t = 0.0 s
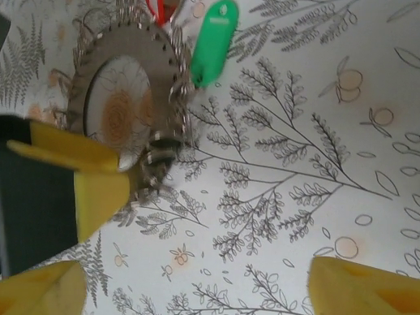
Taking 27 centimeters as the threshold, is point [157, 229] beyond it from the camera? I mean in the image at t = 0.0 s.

no

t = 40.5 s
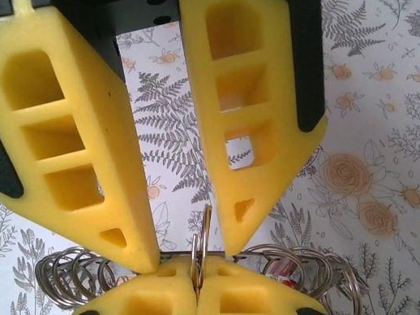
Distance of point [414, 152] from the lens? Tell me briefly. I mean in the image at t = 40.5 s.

Roughly 28.6 centimeters.

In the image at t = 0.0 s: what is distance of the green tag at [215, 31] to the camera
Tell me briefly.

Looks like 17.2 centimeters.

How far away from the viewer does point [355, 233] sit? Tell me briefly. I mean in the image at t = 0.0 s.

Somewhere near 13.2 centimeters.

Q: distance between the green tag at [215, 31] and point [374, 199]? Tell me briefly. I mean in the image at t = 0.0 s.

roughly 11.4 centimeters

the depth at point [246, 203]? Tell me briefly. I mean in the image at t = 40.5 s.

7.7 centimeters or so.

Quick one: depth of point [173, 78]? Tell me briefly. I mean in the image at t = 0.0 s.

Close to 19.6 centimeters.

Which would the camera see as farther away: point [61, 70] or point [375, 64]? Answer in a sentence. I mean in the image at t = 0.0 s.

My answer is point [61, 70].

